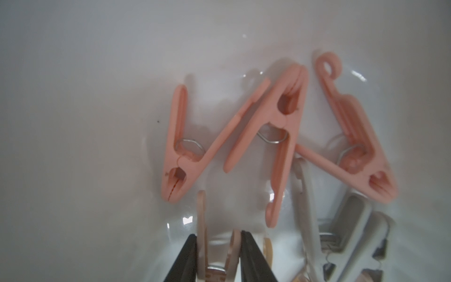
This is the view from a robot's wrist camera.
Estimate the left/right move needed to align the gripper with the peach-tan clothespin near x=201, y=219. Measure in cm. Use a full sentence. Answer: The lateral offset of the peach-tan clothespin near x=201, y=219 from the gripper fingertips is 1.0 cm to the left.
Along the gripper frame's vertical axis, how far is the peach-tan clothespin near x=201, y=219 from where the gripper points? Measure in cm. Use a full sentence. Answer: Relative to where the jaws point in the wrist view, the peach-tan clothespin near x=201, y=219 is 1.4 cm up.
